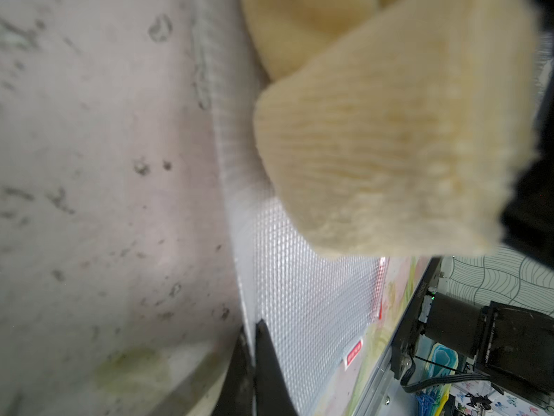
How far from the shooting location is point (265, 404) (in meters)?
0.061

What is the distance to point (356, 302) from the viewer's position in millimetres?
170

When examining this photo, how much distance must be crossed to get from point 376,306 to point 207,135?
201 mm

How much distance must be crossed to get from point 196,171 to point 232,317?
5.2 centimetres

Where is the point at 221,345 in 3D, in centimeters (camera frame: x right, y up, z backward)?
(-2.0, -4.6, -8.5)

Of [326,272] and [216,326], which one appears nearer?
[216,326]

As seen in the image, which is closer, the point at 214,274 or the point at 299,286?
the point at 214,274

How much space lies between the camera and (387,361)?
11.47 inches

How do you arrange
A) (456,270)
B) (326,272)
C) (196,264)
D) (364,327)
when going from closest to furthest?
(196,264)
(326,272)
(364,327)
(456,270)

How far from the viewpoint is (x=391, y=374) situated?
316 millimetres

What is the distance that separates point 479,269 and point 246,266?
2.260 ft

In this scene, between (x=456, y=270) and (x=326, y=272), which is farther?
(x=456, y=270)

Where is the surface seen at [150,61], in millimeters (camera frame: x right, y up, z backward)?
(-29, 31, -51)

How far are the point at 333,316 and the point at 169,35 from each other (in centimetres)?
14.8

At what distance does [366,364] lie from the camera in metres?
0.225

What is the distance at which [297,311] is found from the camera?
0.381 feet

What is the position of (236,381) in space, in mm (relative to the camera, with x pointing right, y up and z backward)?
(-12, -46, -67)

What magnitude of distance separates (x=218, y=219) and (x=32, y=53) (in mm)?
52

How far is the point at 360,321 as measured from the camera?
7.30 inches

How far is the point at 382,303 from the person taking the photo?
0.223 metres

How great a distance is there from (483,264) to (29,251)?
2.438 feet

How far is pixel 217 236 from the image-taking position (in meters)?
0.073

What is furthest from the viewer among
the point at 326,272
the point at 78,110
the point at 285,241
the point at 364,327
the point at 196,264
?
the point at 364,327
